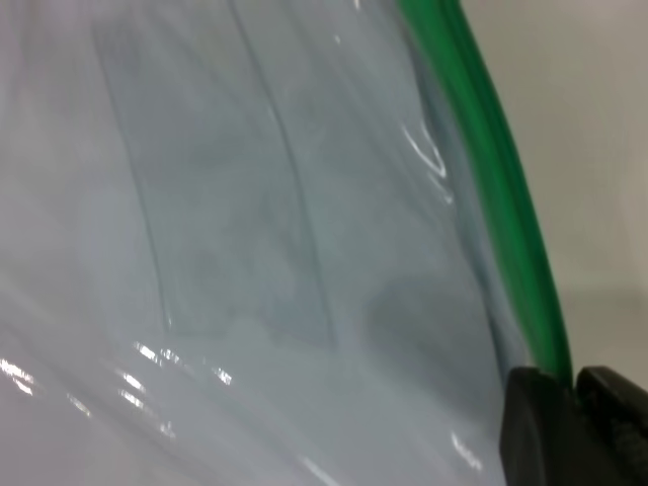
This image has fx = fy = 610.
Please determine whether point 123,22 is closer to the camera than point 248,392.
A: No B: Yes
A: No
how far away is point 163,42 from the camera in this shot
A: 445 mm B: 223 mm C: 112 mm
B: 223 mm
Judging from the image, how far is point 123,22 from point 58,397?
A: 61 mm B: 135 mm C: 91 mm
B: 135 mm
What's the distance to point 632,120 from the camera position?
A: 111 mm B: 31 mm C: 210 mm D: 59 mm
C: 210 mm
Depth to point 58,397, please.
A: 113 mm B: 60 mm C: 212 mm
C: 212 mm
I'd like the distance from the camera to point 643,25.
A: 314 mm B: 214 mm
B: 214 mm
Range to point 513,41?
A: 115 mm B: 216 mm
B: 216 mm
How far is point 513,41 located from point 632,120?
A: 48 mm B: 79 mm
A: 48 mm
